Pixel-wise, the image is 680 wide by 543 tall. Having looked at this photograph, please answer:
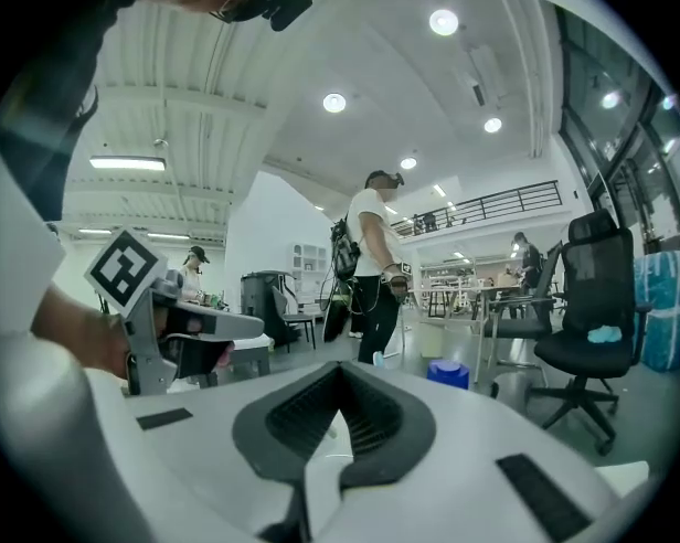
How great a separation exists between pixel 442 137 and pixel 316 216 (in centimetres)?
442.0

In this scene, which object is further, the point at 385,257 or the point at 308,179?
the point at 308,179

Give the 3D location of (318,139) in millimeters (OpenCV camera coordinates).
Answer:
(-647, -3908, 4207)

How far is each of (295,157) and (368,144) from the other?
237.6cm

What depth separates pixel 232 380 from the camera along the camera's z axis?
93.2cm

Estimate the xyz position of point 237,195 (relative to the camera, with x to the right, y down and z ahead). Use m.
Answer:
(-1.626, -1.214, 2.309)

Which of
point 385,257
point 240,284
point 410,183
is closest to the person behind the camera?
point 385,257

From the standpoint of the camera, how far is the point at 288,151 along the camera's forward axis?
4593mm

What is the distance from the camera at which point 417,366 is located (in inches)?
52.62

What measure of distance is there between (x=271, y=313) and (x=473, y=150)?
270.35 inches

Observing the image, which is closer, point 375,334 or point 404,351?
point 375,334

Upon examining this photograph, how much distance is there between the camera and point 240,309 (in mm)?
2188

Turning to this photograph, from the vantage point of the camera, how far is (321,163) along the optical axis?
17.153 ft

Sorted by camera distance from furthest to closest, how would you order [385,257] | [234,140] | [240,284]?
[240,284] → [234,140] → [385,257]

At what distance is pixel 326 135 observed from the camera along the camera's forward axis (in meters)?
4.055

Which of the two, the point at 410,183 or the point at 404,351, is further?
the point at 410,183

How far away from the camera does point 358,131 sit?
12.910 ft

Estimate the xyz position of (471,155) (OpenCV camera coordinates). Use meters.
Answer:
(4.194, -3.786, 3.881)

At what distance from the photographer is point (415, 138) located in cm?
394.9

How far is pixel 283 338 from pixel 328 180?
19.839 feet

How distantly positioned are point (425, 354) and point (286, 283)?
6.523 ft

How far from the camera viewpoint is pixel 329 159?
504.4 cm

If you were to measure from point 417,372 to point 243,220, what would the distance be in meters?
3.010
